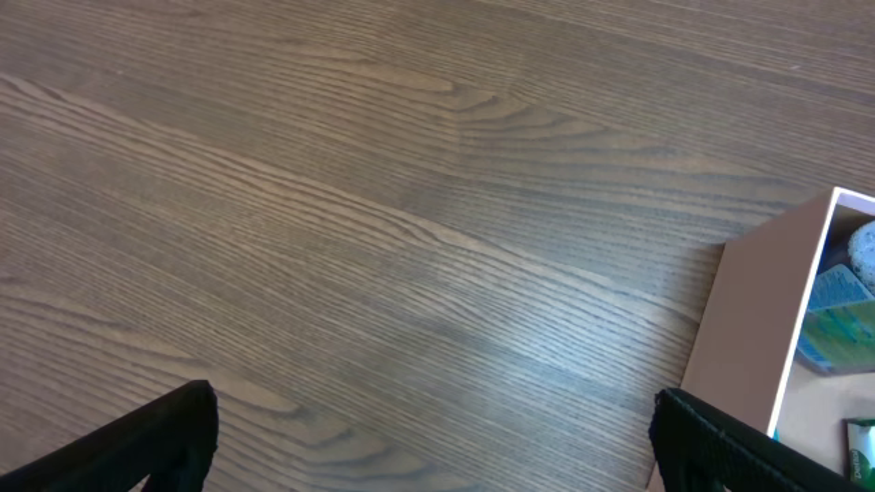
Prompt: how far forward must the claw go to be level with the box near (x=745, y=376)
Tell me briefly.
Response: The box: 10.7 cm.

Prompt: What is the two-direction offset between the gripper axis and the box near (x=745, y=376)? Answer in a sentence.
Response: The gripper should go 16.2 cm right and 9.0 cm down.

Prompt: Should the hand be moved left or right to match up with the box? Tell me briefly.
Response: Should be right.

